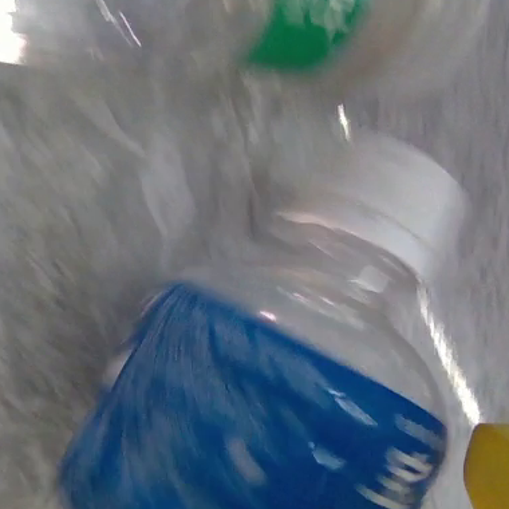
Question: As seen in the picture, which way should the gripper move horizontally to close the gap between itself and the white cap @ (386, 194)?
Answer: right

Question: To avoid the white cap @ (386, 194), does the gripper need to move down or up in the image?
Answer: down

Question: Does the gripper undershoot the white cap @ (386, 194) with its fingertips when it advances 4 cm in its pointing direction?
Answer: yes

